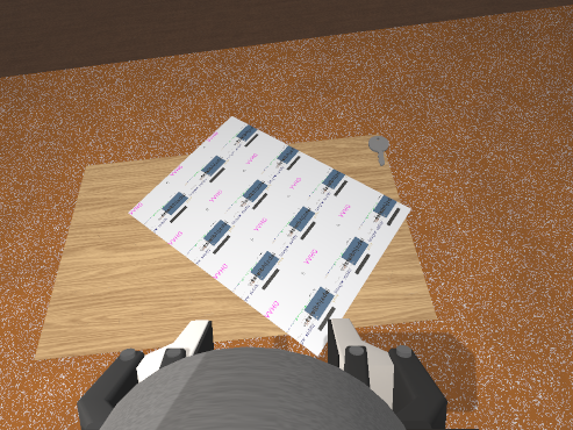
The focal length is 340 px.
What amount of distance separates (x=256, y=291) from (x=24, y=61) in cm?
266.9

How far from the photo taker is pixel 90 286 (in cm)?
39.0

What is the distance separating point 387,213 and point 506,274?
5.60 inches

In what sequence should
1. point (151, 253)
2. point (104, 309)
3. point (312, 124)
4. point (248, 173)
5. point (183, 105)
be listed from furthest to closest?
1. point (183, 105)
2. point (312, 124)
3. point (248, 173)
4. point (151, 253)
5. point (104, 309)

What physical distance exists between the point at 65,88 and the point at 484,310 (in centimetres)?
70.3

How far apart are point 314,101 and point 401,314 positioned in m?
0.337

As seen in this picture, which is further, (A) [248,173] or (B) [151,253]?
(A) [248,173]

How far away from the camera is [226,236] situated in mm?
414

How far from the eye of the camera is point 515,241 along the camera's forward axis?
392mm

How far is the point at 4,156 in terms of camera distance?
50.2cm

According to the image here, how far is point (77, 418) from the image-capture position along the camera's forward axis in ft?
1.063

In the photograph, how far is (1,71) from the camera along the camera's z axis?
2114 millimetres

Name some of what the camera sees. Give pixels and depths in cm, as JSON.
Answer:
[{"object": "key", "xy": [379, 147], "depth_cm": 46.7}]

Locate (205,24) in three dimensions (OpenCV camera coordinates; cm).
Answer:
(-54.9, -128.1, 224.8)

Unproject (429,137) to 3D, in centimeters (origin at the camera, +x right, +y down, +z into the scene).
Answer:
(20.2, -10.9, 47.6)

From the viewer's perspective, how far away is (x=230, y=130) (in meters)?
0.502

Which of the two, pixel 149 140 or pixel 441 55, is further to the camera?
pixel 441 55

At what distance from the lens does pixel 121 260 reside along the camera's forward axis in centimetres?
40.5
